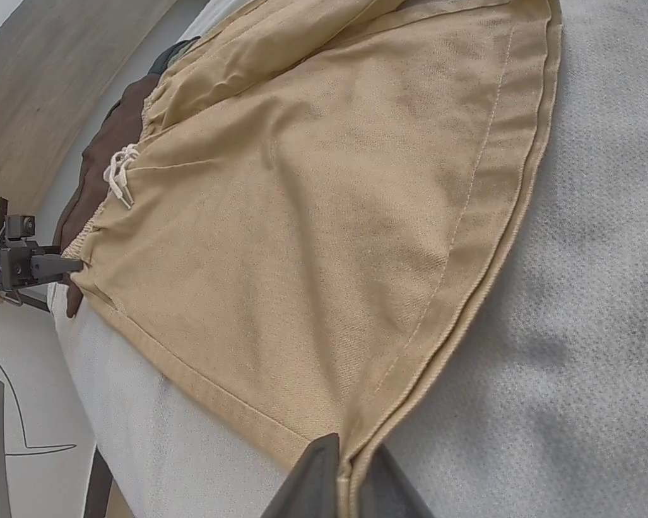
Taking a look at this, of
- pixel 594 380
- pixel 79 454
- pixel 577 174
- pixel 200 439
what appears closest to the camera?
pixel 594 380

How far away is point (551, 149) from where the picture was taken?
0.315 ft

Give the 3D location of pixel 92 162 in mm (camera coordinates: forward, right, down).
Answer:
(487, -400, -166)

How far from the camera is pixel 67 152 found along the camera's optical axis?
76.7 cm

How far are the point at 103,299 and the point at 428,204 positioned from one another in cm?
29.4

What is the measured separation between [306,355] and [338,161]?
90 millimetres

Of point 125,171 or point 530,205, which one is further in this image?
point 125,171

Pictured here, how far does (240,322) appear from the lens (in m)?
0.157

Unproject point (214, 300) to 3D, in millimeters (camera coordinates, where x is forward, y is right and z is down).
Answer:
(177, -61, 23)

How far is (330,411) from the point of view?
108 millimetres

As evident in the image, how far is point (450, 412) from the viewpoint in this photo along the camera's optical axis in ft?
0.290

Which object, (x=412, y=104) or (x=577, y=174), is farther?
(x=412, y=104)

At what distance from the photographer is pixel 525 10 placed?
0.122m

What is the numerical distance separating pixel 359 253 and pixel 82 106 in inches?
41.83

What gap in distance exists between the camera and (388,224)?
0.121 m

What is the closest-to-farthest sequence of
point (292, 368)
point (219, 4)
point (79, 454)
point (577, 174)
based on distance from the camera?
point (577, 174)
point (292, 368)
point (219, 4)
point (79, 454)

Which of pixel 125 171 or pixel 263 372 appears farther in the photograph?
pixel 125 171

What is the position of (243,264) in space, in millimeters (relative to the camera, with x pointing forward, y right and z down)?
(171, -42, 3)

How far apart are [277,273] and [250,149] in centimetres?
10.8

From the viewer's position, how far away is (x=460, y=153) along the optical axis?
0.386ft

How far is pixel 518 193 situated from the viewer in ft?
0.313

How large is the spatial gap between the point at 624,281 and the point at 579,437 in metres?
0.044

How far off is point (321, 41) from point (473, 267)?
0.714 ft
